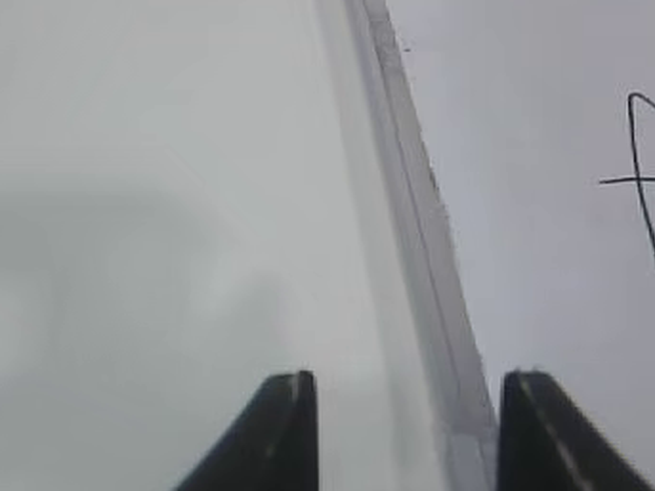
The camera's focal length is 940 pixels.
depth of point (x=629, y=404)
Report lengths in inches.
Maybe 13.3 inches.
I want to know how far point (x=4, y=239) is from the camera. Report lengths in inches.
The camera is 15.8 inches from point (x=4, y=239).
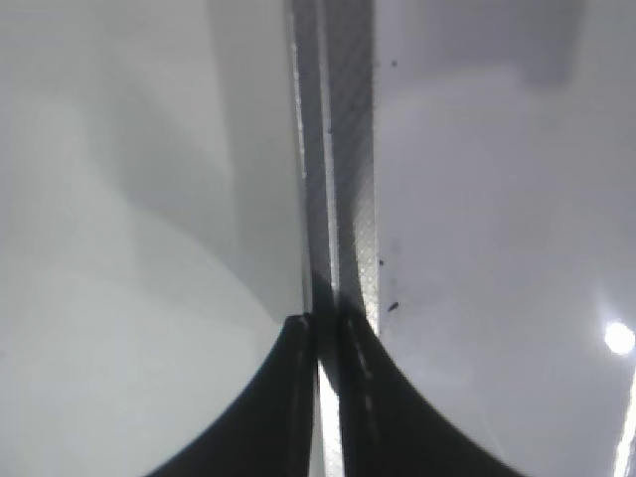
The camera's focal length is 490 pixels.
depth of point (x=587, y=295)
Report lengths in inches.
Maybe 5.3 inches.
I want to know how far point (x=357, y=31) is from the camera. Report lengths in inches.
The camera is 4.1 inches from point (x=357, y=31).
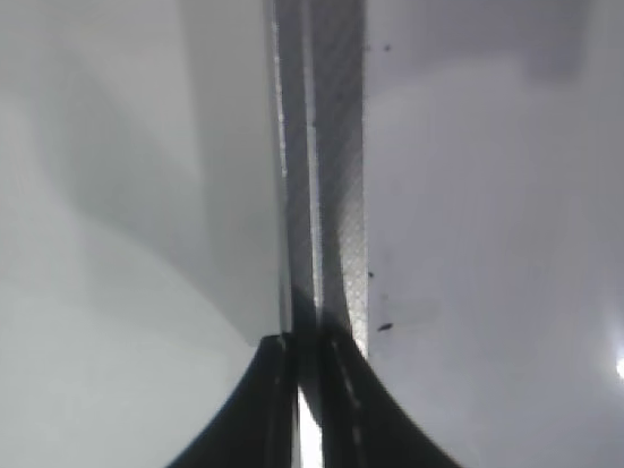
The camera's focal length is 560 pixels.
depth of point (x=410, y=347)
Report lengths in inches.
Maybe 5.2 inches.
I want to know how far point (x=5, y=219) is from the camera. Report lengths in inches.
The camera is 4.4 inches from point (x=5, y=219).
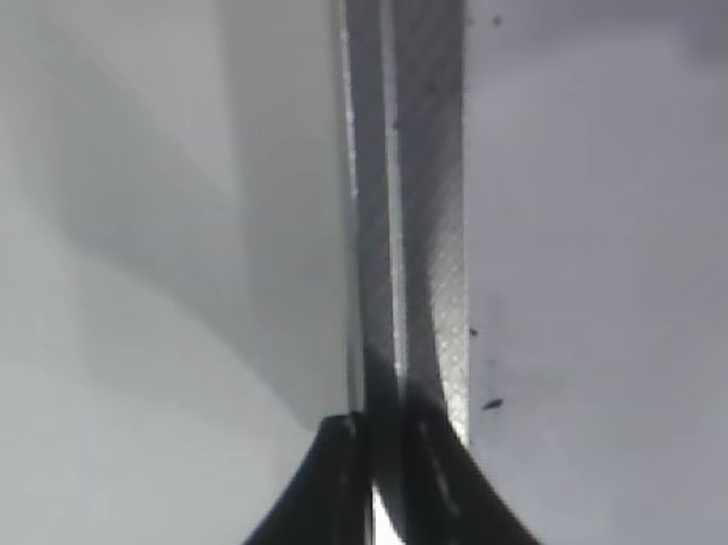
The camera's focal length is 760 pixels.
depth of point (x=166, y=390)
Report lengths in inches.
Maybe 4.9 inches.
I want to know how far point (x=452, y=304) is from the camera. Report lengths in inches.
The camera is 4.7 inches from point (x=452, y=304).
